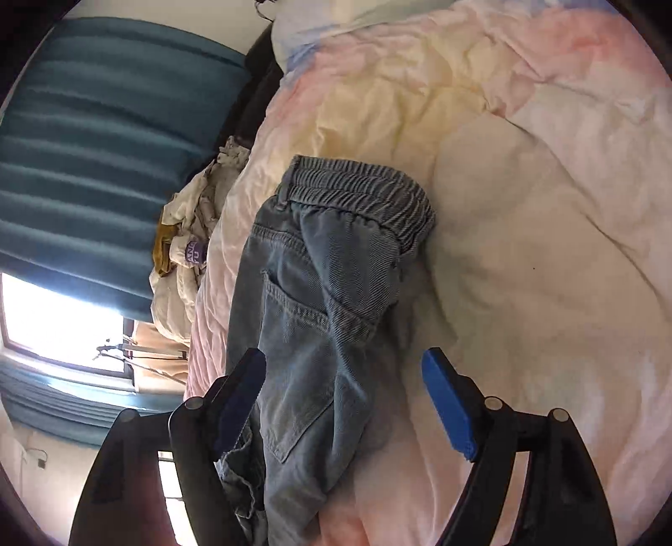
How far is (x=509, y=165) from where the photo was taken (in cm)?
13.5

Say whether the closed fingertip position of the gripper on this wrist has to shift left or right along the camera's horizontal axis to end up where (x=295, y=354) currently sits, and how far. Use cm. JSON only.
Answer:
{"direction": "left", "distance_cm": 3.8}

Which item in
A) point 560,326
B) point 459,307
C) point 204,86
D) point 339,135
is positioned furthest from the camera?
point 204,86

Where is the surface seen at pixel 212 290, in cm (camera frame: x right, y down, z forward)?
(-25.8, 1.8, 46.8)

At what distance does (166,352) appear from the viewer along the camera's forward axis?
1.161 meters

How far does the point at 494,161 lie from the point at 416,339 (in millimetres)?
140

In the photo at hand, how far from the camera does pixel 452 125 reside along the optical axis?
0.167 meters

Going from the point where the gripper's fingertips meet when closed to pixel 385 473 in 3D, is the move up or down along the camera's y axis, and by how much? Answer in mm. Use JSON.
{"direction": "down", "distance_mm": 105}

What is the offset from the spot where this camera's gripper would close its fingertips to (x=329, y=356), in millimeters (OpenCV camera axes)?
(-10, 17, 50)

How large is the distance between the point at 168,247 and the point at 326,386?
1.063 m

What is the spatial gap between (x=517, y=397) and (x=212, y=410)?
0.496 feet

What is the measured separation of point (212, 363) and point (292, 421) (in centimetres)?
33.1

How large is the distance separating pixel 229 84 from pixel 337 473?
1.756 meters

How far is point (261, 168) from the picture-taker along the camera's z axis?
15.32 inches

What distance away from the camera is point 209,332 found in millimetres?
454

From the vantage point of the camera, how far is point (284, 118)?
1.203 feet

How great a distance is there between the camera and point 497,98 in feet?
0.446

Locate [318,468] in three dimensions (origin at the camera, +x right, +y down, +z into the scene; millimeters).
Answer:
(-17, 143, 160)

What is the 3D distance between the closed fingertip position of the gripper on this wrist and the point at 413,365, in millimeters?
69

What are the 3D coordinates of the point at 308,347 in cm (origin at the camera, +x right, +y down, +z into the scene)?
(-2.5, 4.9, 18.8)

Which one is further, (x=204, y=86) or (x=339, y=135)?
(x=204, y=86)

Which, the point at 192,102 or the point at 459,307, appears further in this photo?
the point at 192,102

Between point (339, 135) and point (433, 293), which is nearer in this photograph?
point (433, 293)

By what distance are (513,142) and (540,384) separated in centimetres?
15.8

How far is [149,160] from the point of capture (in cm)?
99.9

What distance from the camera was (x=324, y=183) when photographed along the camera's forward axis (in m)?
0.196

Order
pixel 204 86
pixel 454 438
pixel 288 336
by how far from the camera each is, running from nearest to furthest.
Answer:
1. pixel 454 438
2. pixel 288 336
3. pixel 204 86
